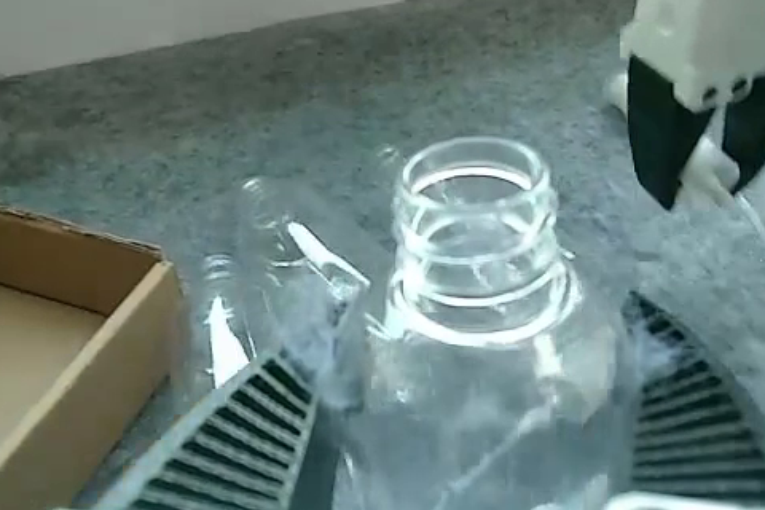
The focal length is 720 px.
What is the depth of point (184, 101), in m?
0.440
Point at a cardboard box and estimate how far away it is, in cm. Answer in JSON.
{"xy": [37, 322], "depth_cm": 28.5}
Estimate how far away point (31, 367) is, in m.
0.269
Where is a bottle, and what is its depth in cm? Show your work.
Pixel: (490, 426)
Endpoints: (372, 363), (623, 369)
Span in the image = √((623 − 372)² + (369 − 363)²) = 251 px
Actual span ≈ 3.9 cm
Depth = focal length × actual span ÷ span in the image = 720 × 3.9 ÷ 251 = 11.2 cm
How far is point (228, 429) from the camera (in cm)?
10.1
